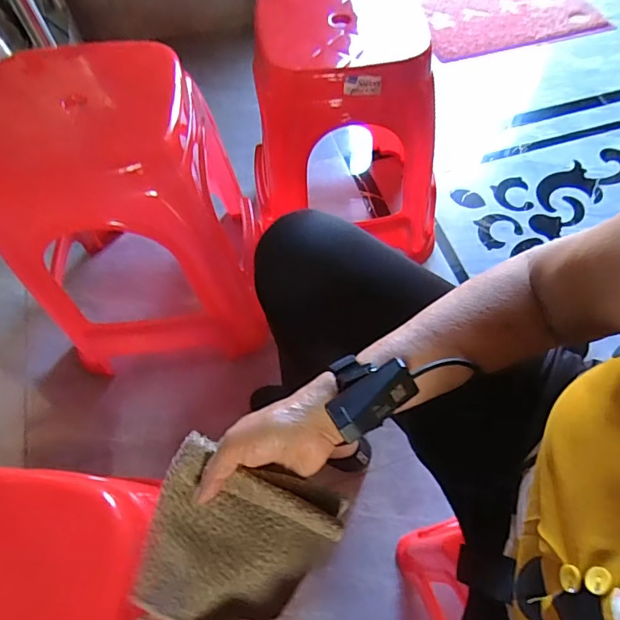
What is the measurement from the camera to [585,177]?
1178 mm

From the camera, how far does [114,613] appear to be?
1.413 ft

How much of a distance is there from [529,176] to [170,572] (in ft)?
3.87

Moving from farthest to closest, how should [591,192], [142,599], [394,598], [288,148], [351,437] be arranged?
[591,192], [288,148], [394,598], [142,599], [351,437]

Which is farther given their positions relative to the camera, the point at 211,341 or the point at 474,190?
the point at 474,190

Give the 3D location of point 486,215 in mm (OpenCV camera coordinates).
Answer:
(432, -231, 1137)

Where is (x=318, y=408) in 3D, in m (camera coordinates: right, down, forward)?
(0.008, 0.080, 0.393)

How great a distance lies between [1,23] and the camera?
125.5cm

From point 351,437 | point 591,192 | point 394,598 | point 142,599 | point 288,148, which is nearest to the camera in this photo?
point 351,437

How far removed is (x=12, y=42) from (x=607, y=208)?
1543mm

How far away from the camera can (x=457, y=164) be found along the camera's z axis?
4.011 feet

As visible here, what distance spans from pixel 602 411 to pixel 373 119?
2.214 feet

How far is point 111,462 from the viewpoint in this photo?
3.006 ft

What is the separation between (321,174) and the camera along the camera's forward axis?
1289 mm

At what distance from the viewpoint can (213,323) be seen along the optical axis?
0.93 m

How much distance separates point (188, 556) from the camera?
40.1 centimetres

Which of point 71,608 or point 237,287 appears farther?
point 237,287

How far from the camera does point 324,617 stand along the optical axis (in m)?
0.75

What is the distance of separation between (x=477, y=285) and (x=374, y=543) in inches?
22.38

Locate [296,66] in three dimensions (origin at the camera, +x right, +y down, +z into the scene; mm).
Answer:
(-20, -378, 753)

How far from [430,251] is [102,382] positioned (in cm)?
74.4

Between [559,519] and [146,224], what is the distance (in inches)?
25.18

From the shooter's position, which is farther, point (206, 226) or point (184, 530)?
point (206, 226)
